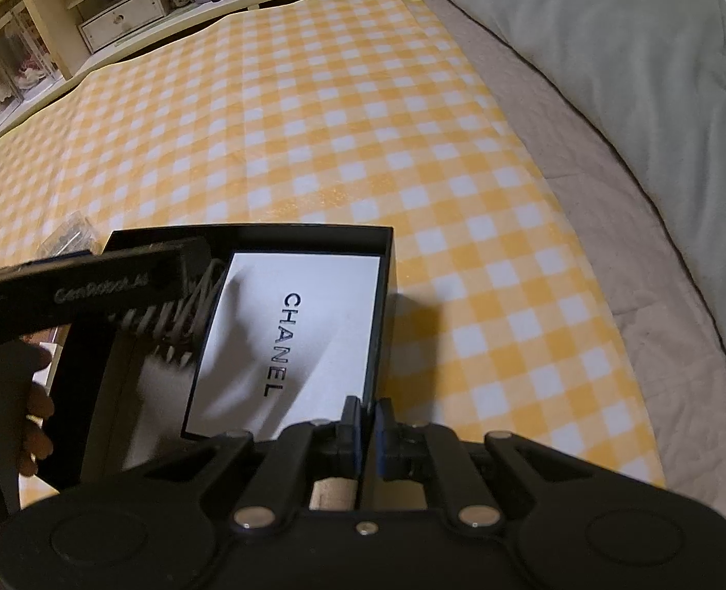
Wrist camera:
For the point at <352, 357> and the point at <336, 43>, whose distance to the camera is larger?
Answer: the point at <336, 43>
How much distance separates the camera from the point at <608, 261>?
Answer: 249 millimeters
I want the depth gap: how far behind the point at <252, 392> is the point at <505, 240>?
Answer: 81 millimeters
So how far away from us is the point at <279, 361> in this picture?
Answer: 185 millimeters
